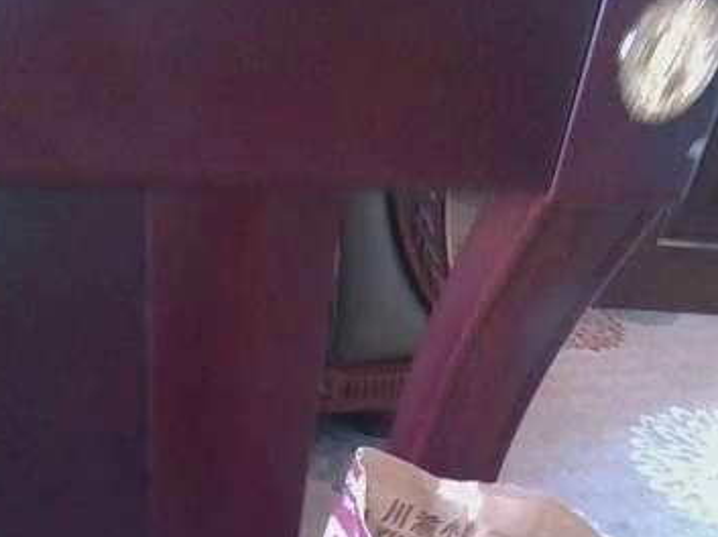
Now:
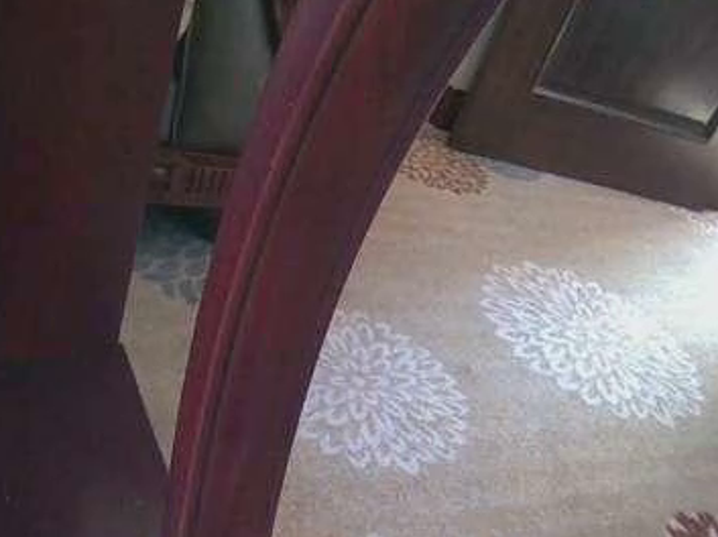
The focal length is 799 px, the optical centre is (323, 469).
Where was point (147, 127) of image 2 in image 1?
[311, 379]
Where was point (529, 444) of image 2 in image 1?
out of view
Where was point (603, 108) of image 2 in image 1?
out of view
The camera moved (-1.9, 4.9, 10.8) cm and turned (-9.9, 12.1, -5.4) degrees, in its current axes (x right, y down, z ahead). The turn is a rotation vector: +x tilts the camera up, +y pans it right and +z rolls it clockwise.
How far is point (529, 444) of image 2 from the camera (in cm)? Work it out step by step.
Match in image 1: out of view, so can't triangulate
Depth by eye ≈ 112.4 cm
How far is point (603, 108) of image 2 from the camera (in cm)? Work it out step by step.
Match in image 1: out of view, so can't triangulate
Depth by eye ≈ 184.8 cm
